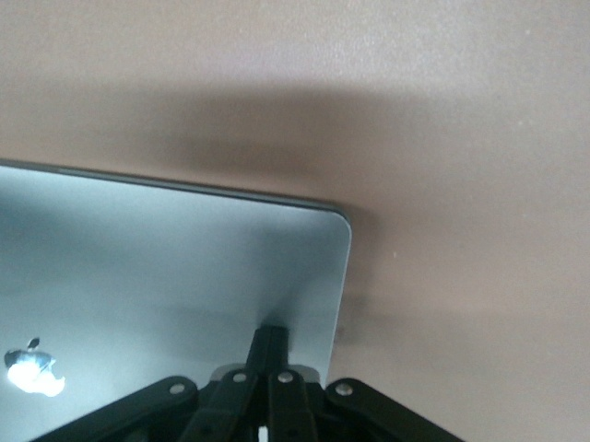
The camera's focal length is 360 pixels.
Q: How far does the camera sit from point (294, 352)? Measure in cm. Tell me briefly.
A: About 16.7 cm.
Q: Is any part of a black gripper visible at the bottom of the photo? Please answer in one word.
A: Yes
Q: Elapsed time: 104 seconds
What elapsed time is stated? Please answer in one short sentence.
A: The stated elapsed time is 104 seconds.
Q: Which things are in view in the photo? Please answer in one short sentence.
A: A silver-grey device with an Apple logo, a black gripper and a plain brownish surface are in view.
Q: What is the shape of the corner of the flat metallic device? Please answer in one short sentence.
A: The corner is rounded.
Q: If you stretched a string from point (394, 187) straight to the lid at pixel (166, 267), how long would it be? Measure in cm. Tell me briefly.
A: That's roughly 10.4 cm.
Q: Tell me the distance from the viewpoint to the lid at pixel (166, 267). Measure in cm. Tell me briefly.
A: Close to 15.8 cm.
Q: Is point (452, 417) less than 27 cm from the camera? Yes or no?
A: Yes.
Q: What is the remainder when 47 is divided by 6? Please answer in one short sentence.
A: The remainder is 5.
